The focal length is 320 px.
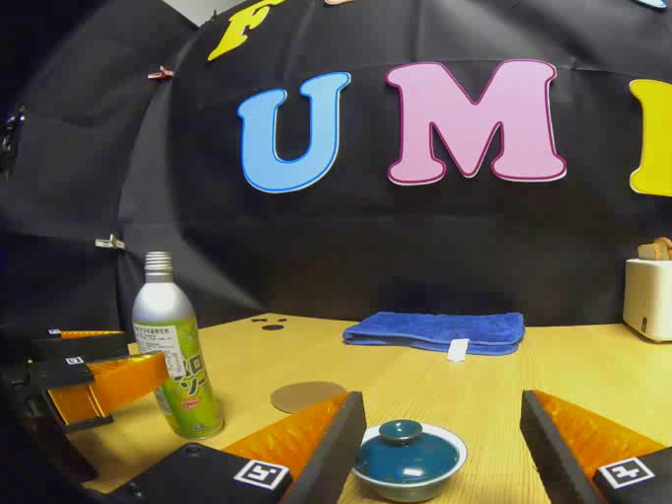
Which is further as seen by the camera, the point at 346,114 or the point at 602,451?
the point at 346,114

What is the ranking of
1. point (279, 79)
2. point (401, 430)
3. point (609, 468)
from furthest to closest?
point (279, 79) > point (401, 430) > point (609, 468)

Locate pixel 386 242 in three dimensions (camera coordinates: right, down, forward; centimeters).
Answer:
(11.3, -2.5, 70.8)

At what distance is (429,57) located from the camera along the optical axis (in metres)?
0.575

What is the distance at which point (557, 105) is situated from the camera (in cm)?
47.1

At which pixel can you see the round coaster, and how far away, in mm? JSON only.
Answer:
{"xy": [308, 396], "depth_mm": 373}

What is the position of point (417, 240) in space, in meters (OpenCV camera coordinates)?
(0.179, -0.030, 0.675)

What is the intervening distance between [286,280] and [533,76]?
827 millimetres

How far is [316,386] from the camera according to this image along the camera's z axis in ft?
1.341

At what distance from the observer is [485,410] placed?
280 millimetres

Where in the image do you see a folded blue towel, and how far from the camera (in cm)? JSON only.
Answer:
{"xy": [435, 332], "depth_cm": 58.4}

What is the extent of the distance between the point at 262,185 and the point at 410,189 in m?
0.383

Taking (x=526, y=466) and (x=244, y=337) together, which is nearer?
(x=526, y=466)

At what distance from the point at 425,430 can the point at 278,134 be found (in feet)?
2.543

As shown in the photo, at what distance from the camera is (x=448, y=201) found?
62.6cm

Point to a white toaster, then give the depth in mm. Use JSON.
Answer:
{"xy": [666, 296], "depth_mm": 301}

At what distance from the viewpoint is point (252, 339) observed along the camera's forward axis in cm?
67.9

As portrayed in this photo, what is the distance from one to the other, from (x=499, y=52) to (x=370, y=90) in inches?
12.28

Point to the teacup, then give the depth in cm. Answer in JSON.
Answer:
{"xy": [410, 462], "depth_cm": 13.5}

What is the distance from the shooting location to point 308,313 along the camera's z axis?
0.863 metres

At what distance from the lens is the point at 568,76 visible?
44.0 centimetres
